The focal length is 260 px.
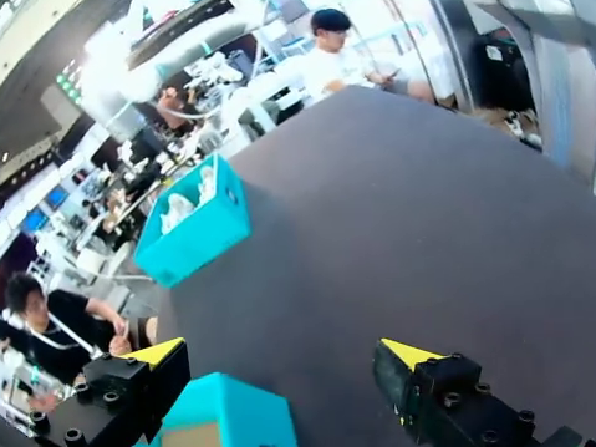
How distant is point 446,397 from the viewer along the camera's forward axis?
55 millimetres

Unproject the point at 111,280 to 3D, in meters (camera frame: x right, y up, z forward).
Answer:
(-2.013, -0.586, 2.280)

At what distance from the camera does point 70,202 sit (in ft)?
13.275

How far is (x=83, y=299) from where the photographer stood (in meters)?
1.040

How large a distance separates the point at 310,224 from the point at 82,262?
2.810m

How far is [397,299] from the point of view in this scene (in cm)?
35.1

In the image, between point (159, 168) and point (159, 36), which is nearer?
point (159, 168)

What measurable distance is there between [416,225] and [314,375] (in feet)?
0.957

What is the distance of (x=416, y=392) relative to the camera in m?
0.067

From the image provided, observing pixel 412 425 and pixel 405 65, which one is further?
pixel 405 65

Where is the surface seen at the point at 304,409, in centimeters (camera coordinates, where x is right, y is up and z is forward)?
(1.2, -25.1, 29.5)

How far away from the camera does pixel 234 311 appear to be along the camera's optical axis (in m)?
0.491

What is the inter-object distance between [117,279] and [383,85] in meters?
2.964

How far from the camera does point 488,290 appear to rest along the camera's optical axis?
0.282m

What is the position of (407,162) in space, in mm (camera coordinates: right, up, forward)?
(244, 139, 543)

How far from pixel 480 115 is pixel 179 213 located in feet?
7.381

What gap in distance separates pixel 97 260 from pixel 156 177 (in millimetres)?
1258

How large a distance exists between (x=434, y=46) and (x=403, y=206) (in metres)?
2.079

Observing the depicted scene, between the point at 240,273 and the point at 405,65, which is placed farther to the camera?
the point at 405,65

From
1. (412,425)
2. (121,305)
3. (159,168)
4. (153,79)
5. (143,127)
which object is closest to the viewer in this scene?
(412,425)

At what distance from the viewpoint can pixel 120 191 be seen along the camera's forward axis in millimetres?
2256

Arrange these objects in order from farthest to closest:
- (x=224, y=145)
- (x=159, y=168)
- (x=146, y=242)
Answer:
(x=224, y=145), (x=159, y=168), (x=146, y=242)

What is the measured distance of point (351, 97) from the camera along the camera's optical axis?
0.989 metres
